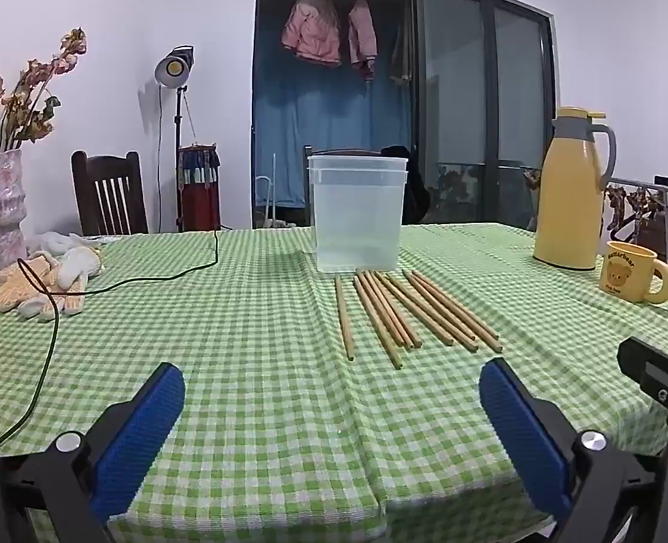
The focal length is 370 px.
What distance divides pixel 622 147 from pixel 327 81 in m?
2.609

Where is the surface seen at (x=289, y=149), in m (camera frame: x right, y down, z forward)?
(-0.407, -1.114, 3.225)

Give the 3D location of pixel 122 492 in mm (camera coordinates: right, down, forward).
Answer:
(-50, 53, 65)

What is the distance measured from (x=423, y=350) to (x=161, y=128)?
6.162 feet

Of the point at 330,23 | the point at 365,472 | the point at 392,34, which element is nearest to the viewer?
the point at 365,472

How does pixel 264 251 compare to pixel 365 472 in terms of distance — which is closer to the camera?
pixel 365 472

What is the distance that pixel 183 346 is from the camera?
1.056 ft

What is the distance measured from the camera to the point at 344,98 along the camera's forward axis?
10.251 feet

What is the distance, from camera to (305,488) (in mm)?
173

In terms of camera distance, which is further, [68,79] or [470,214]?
[470,214]

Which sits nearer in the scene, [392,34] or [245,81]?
[245,81]

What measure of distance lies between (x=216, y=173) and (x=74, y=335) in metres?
1.634

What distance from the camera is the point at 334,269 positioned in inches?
22.09

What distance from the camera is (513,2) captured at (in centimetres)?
198.8

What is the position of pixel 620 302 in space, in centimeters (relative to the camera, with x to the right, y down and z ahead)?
(41.3, 4.8, 40.8)

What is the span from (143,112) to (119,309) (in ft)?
5.512

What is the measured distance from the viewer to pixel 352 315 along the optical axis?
0.406m

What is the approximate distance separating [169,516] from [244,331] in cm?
22.8

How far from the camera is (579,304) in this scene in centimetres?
42.0

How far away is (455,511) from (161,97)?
2.059 meters

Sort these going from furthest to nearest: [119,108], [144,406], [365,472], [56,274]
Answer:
[119,108]
[56,274]
[365,472]
[144,406]

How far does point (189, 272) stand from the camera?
535 mm

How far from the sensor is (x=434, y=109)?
2.294m
